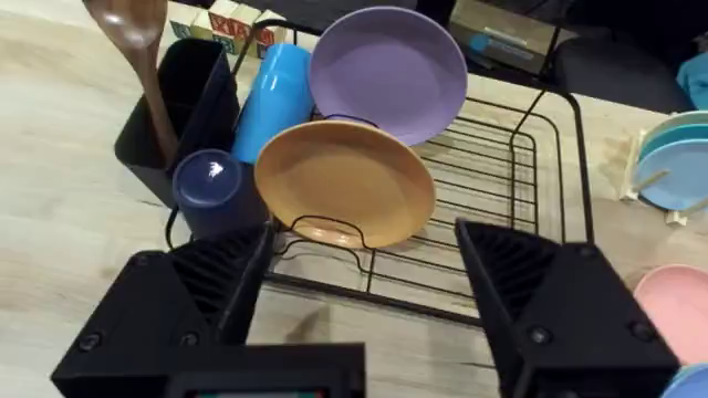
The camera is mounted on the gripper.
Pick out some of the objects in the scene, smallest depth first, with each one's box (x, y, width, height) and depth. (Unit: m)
1. dark blue cup: [173, 149, 96, 90], 0.300 m
2. wooden spoon: [83, 0, 95, 166], 0.347 m
3. orange plate: [254, 121, 181, 127], 0.395 m
4. bright blue cup: [231, 43, 83, 121], 0.439 m
5. purple plate: [310, 7, 157, 138], 0.453 m
6. black utensil holder: [114, 39, 125, 169], 0.456 m
7. pink plate: [634, 264, 74, 101], 0.483 m
8. light blue plate: [633, 139, 75, 71], 0.486 m
9. light blue plate: [638, 124, 70, 37], 0.514 m
10. wooden letter block: [254, 10, 33, 38], 0.542 m
11. wooden letter block: [190, 10, 24, 30], 0.547 m
12. black wire dish rack: [232, 20, 362, 306], 0.548 m
13. wooden letter block: [214, 32, 24, 23], 0.554 m
14. cardboard box: [449, 0, 126, 74], 1.783 m

